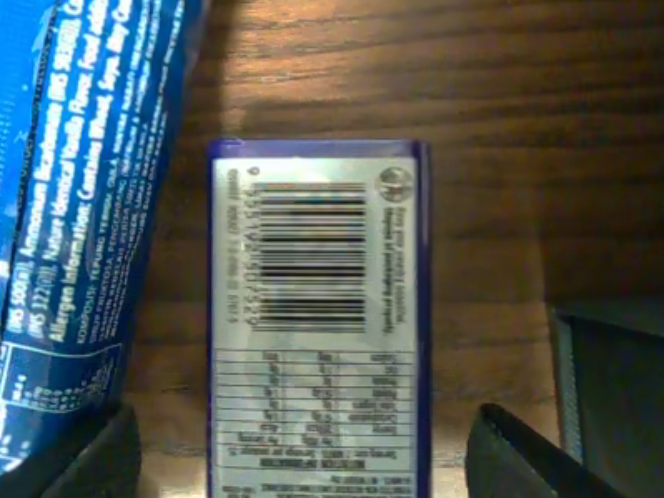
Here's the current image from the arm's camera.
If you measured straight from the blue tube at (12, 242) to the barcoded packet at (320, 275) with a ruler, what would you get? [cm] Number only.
4.7
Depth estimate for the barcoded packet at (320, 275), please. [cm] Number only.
9.1
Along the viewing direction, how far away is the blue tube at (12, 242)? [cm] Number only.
7.3
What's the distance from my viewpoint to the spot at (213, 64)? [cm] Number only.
11.4
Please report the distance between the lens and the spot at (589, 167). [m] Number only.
0.114
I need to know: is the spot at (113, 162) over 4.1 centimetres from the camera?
Yep
